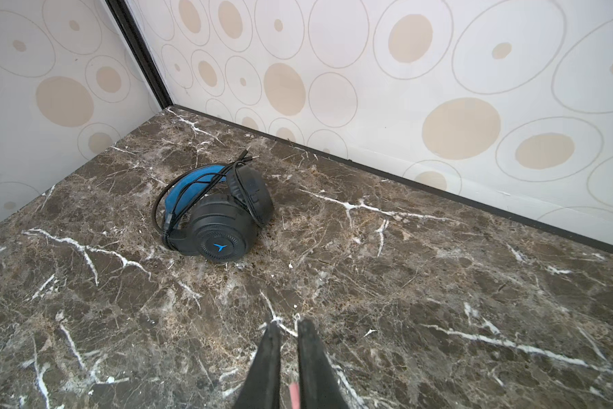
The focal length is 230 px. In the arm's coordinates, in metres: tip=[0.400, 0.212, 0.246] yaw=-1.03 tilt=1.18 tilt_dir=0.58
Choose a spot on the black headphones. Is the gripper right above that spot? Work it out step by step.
Black headphones: at (227, 217)
Spot straight below the gripper: (303, 384)
Gap right in the image ≈ -0.093 m
Gap up in the image ≈ 0.164 m
Image right, in the arm's axes = (cos(yaw), sin(yaw)) = (cos(-1.03), sin(-1.03)) = (0.515, -0.857)
Image up, in the arm's axes = (-sin(yaw), cos(yaw)) = (0.857, 0.515)
Move = gap right × image right + gap up × image up = -0.093 × (0.515, -0.857) + 0.164 × (0.857, 0.515) = (0.093, 0.164) m
Target = tip + move = (0.400, 0.212) + (0.093, 0.164) = (0.493, 0.376) m
Distance to move = √(0.093² + 0.164²) = 0.189 m
Lined up (within 0.02 m)? 0.189 ≥ 0.02, so no
